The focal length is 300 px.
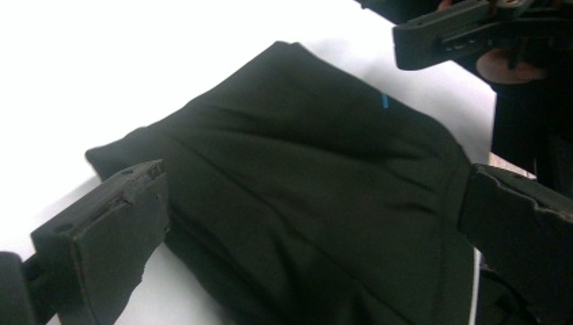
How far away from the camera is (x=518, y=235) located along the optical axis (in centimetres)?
6.9

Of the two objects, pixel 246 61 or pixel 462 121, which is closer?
pixel 246 61

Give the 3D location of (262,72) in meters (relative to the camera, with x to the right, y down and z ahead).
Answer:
(-0.019, -0.070, 0.230)

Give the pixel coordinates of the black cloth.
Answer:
(304, 196)

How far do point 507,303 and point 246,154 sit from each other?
254 mm

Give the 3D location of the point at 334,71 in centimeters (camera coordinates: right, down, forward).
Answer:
(4.2, -8.0, 25.7)

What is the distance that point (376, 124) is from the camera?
0.231m

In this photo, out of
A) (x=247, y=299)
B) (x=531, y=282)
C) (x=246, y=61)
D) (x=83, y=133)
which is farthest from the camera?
(x=246, y=61)

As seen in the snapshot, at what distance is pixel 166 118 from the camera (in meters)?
0.176

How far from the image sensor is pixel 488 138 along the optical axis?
0.972 feet

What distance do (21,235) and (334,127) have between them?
184 millimetres

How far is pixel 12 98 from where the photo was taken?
6.32 inches

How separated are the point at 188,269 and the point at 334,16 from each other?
311 mm

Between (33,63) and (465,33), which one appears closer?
(465,33)

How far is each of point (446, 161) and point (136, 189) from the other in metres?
0.222

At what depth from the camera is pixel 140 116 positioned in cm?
18.0

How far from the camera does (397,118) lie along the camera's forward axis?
23.8 centimetres

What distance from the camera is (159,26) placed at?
23.3 cm
